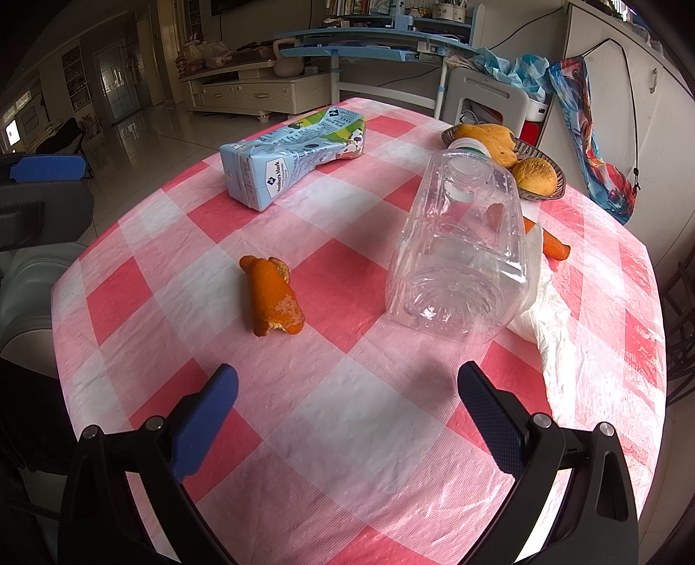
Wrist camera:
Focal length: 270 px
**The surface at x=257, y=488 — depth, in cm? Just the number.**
8.4

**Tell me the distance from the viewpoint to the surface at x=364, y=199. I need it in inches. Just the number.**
7.4

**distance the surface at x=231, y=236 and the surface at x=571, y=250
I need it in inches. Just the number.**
10.6

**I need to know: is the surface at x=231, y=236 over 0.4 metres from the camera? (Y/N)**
N.

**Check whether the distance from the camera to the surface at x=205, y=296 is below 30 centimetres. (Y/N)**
Y.

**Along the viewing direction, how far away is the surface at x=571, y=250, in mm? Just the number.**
167

